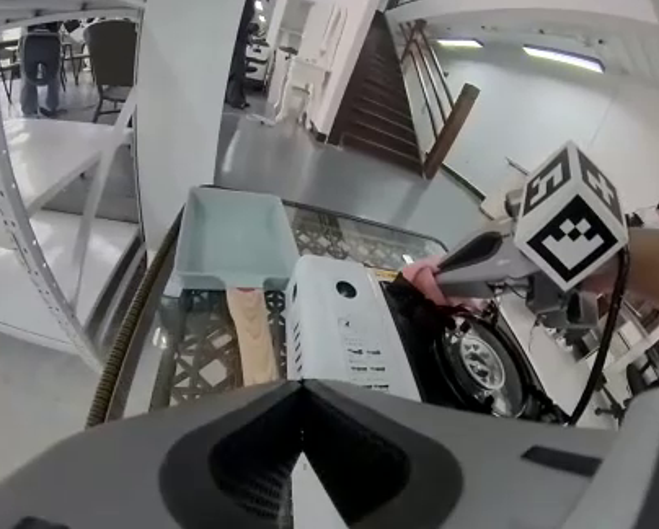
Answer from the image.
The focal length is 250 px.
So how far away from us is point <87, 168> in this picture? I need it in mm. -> 419 mm
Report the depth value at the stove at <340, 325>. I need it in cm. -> 20.9 cm
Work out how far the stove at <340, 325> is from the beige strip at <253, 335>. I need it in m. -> 0.075 m
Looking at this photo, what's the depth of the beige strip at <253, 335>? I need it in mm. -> 202 mm
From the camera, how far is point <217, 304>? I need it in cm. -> 27.6 cm
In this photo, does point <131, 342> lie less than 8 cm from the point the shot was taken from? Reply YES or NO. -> NO
